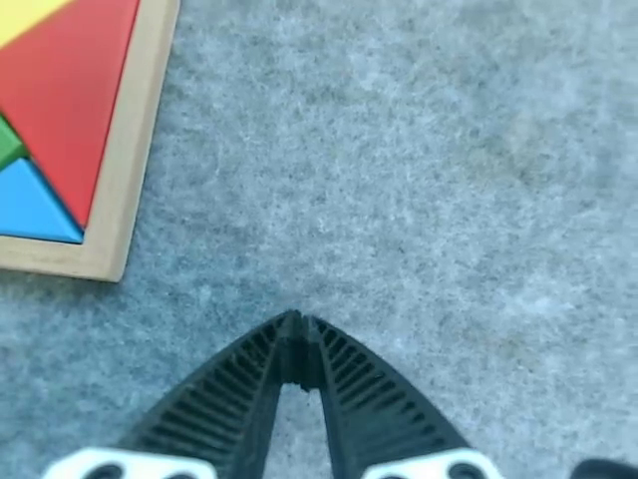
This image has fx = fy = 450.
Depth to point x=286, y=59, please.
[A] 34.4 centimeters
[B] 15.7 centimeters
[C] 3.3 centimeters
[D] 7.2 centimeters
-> B
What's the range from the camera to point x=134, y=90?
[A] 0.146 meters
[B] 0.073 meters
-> A
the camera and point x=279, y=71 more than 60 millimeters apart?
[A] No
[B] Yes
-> B
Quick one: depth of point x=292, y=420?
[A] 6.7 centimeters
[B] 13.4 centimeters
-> B
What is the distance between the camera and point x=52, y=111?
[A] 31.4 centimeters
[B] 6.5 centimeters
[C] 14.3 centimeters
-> C
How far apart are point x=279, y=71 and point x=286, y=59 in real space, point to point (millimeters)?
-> 5 millimeters.
